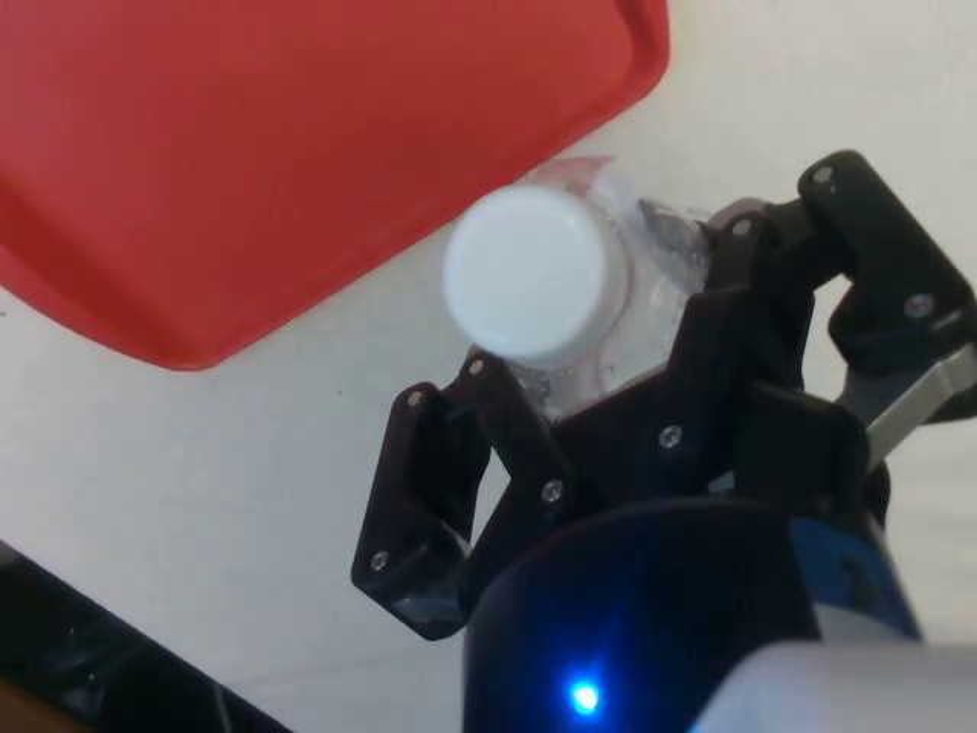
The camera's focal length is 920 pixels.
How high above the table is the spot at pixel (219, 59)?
0 mm.
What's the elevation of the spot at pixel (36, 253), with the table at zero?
22 mm.
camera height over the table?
481 mm.
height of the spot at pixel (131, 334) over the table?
19 mm.
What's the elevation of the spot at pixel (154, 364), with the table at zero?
21 mm.
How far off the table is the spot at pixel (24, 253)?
27 mm.
